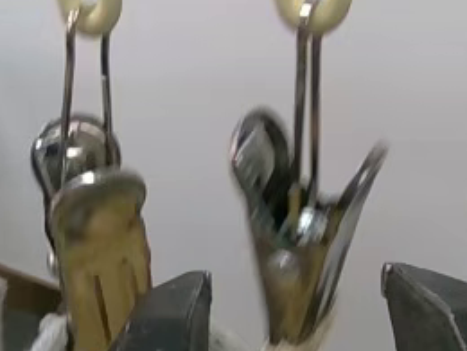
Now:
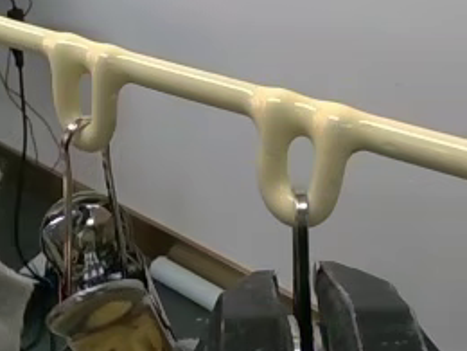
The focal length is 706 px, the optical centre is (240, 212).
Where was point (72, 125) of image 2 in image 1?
moved
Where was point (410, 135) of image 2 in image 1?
moved
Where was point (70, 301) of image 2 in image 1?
moved
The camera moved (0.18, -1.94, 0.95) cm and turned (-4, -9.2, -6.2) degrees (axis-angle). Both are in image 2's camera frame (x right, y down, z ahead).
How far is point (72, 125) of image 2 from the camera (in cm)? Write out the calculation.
Match in image 1: it moved, so can't triangulate
Estimated depth ≈ 14.4 cm
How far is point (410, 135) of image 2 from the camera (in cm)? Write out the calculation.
Match in image 1: it moved, so can't triangulate
Estimated depth ≈ 11.0 cm
